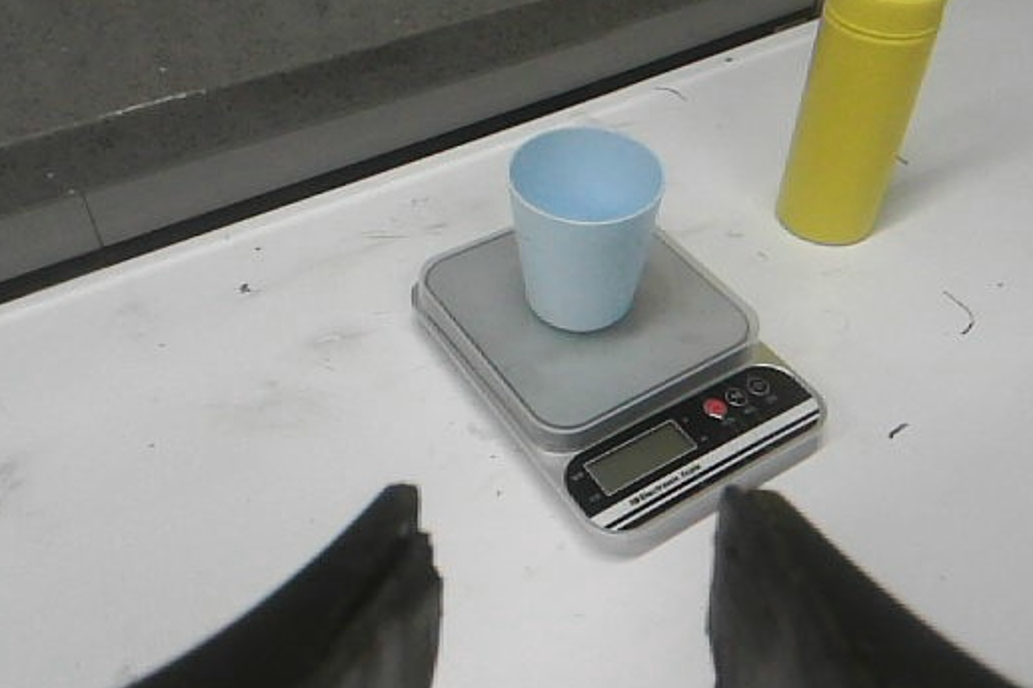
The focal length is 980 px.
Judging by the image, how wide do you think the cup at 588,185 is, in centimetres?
Looks like 6 cm.
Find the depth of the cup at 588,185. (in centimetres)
It's about 50 cm away.
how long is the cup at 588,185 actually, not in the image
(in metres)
Around 0.10 m, longest side.
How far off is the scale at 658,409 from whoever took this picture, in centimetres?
It's 49 cm away.
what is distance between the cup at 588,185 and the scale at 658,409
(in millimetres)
About 119 mm, straight-line.
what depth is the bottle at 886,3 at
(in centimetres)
The camera is 51 cm from the bottle at 886,3.
